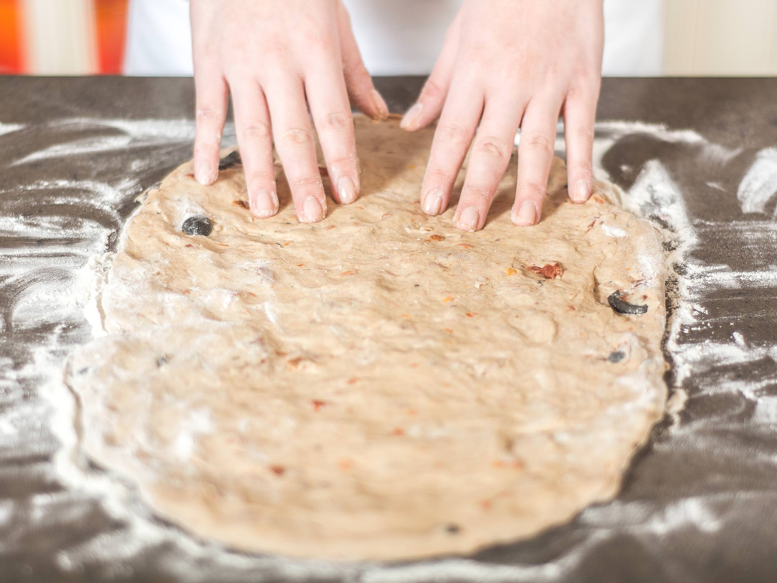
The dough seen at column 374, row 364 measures 31.0 cm across.
